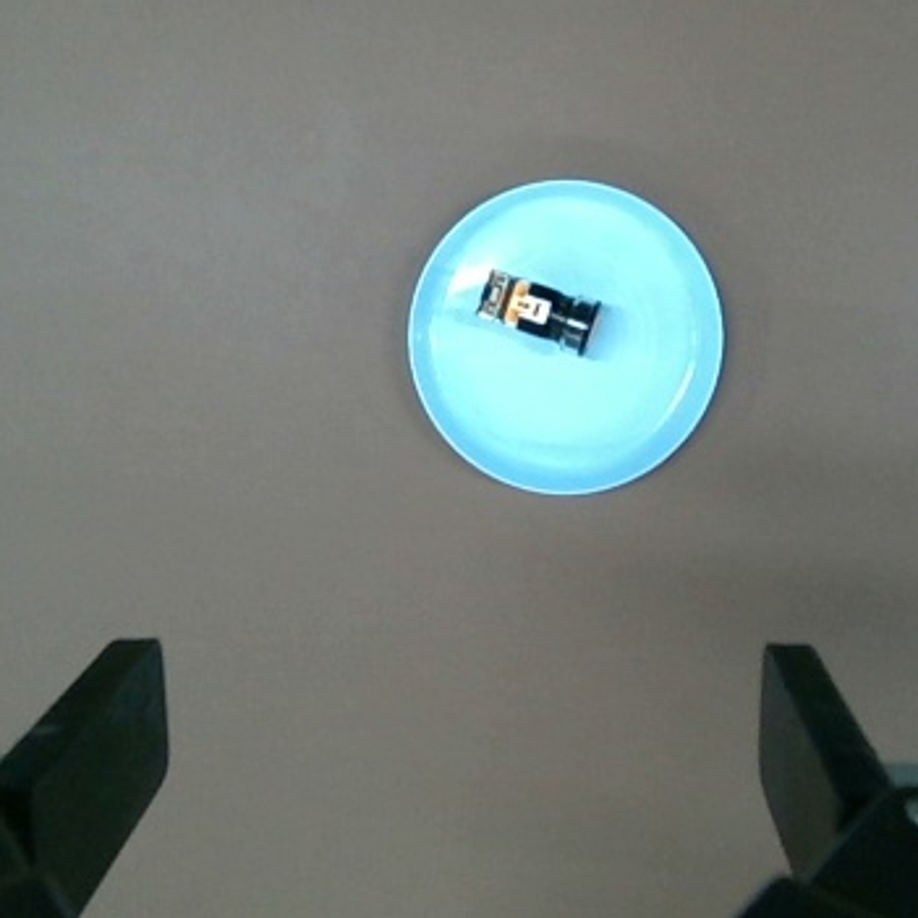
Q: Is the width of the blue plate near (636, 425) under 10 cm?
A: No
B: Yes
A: A
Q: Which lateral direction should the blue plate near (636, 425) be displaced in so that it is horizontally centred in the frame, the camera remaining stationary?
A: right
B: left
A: B
